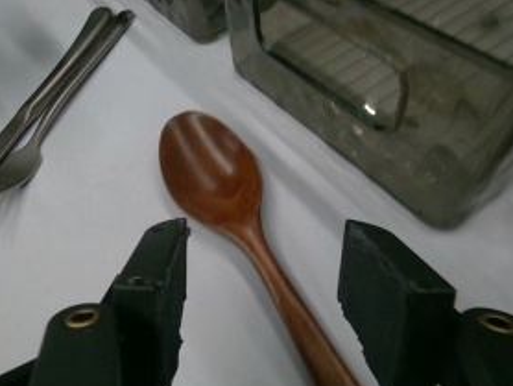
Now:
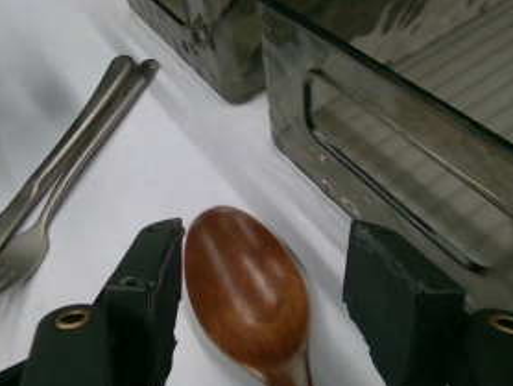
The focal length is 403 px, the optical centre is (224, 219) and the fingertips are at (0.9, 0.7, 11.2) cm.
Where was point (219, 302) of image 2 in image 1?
[190, 186]
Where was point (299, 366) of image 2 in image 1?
[253, 221]
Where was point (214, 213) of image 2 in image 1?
[185, 117]
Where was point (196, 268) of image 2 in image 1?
[169, 161]
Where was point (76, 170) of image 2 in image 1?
[64, 99]
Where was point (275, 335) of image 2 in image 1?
[235, 204]
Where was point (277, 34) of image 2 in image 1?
out of view
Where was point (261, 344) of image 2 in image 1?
[223, 212]
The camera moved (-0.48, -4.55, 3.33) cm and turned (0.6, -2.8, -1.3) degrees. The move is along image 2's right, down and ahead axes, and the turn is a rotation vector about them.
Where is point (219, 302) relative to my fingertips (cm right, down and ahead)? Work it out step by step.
In image 1: (190, 186)
Lens distortion: small
Corrected for the turn = (190, 186) rotated by (-0.6, 2.8, 1.3) degrees = (210, 190)
Disparity in y = 190 - 302 = -112 px
Pixels from centre = 190 - 219 = -29 px
Depth = (focal length × move down - pixels from centre × move ahead) / disparity = (403 × (-4.55) - (-29) × 3.33) / (-112) = (-1833.65 - (-96.57)) / (-112) = -1737.08 / (-112) = 15.5 cm
Right of the camera = (x - centre x) × depth / focal length = (219 - 224) × 15.5 / 403 = -0.2 cm
Down from the camera = (y - centre y) × depth / focal length = (302 - 219) × 15.5 / 403 = 3.2 cm
From the fingertips = (right, down, depth) - fingertips = (-0.2, 3.2, 15.5) - (0.9, 0.7, 11.2) = (-1.1, 2.5, 4.3) cm
If I closed now, would that point be between the fingertips? no
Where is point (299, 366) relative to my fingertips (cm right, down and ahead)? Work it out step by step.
In image 1: (253, 221)
Lens distortion: small
Corrected for the turn = (253, 221) rotated by (-0.6, 2.8, 1.3) degrees = (273, 226)
Disparity in y = 226 - 366 = -140 px
Pixels from centre = 226 - 219 = 7 px
Depth = (focal length × move down - pixels from centre × move ahead) / disparity = (403 × (-4.55) - 7 × 3.33) / (-140) = (-1833.65 - 23.31) / (-140) = -1856.96 / (-140) = 13.3 cm
Right of the camera = (x - centre x) × depth / focal length = (299 - 224) × 13.3 / 403 = 2.5 cm
Down from the camera = (y - centre y) × depth / focal length = (366 - 219) × 13.3 / 403 = 4.9 cm
From the fingertips = (right, down, depth) - fingertips = (2.5, 4.9, 13.3) - (0.9, 0.7, 11.2) = (1.6, 4.2, 2.1) cm
If I closed now, would that point be between the fingertips? no
